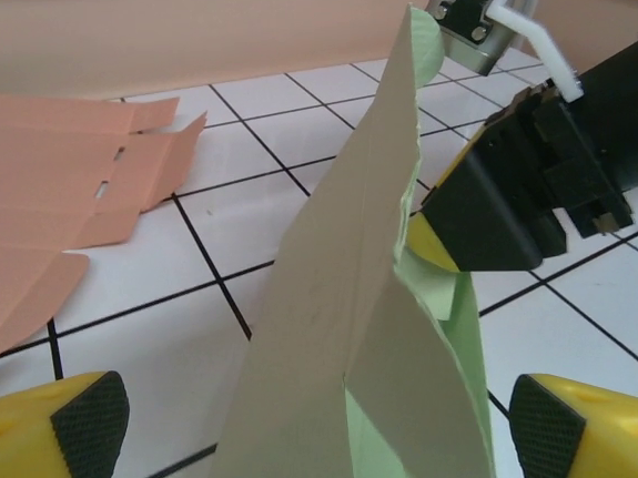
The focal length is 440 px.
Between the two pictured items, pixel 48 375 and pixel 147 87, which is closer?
pixel 48 375

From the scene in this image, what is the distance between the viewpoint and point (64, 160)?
362 mm

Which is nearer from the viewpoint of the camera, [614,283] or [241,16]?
[614,283]

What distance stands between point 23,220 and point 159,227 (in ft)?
0.322

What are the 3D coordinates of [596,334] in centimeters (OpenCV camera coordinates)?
(17.5, 6.0, 27.7)

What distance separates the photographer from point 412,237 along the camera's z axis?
0.727ft

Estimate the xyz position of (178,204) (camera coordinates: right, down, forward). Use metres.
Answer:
(-0.111, -0.027, 0.343)

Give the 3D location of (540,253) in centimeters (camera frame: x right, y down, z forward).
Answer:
(9.7, 0.6, 19.4)

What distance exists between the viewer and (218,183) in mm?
367

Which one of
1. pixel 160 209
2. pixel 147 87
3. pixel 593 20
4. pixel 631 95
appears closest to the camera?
pixel 631 95

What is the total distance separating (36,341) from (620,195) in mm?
296

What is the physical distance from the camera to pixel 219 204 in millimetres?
347

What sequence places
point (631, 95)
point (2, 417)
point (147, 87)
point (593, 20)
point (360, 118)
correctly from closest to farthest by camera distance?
1. point (2, 417)
2. point (631, 95)
3. point (360, 118)
4. point (147, 87)
5. point (593, 20)

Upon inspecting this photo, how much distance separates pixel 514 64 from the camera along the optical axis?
64.3cm

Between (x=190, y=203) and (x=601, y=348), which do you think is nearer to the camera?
(x=601, y=348)

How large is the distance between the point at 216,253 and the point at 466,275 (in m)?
0.165

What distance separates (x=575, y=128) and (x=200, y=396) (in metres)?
0.209

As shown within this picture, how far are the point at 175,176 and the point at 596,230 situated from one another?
274mm

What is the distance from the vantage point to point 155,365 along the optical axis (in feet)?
0.779

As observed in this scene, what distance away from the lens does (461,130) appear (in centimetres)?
47.4

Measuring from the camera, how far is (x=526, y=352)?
0.263 metres

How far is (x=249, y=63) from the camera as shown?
0.561 metres

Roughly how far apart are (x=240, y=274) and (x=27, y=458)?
22.8 centimetres
